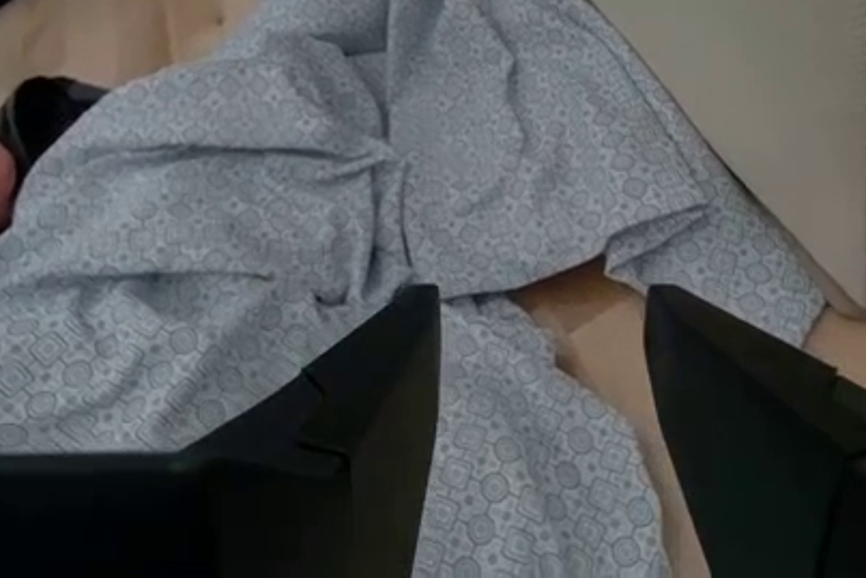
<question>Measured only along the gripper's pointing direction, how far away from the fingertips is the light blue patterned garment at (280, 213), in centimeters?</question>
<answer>about 11.4 cm</answer>
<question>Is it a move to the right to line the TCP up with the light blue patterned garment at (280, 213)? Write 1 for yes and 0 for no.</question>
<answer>0</answer>
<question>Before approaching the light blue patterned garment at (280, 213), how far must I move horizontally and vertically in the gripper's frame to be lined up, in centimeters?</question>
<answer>left: 7.4 cm, down: 3.0 cm</answer>
